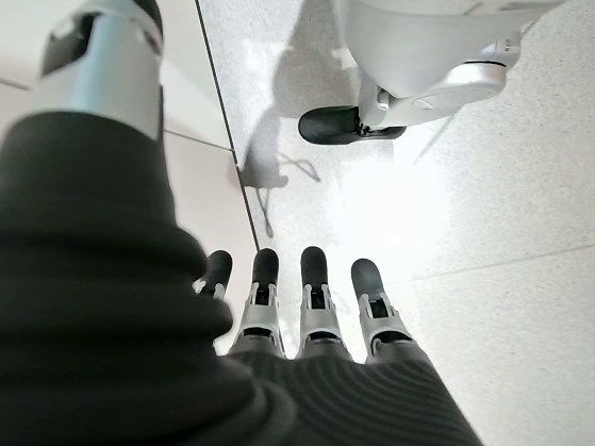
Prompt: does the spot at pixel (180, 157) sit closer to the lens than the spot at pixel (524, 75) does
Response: yes

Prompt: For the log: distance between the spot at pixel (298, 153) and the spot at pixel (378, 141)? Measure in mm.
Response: approx. 141 millimetres

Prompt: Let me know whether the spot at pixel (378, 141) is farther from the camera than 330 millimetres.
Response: yes

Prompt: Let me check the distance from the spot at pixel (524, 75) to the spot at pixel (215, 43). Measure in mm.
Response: approx. 523 millimetres

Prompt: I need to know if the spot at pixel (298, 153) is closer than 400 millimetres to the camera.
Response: no

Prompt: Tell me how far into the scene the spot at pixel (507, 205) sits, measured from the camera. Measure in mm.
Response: approx. 598 millimetres

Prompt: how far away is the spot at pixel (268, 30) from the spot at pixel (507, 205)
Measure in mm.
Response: approx. 509 millimetres

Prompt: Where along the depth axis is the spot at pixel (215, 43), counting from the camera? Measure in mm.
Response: approx. 570 millimetres

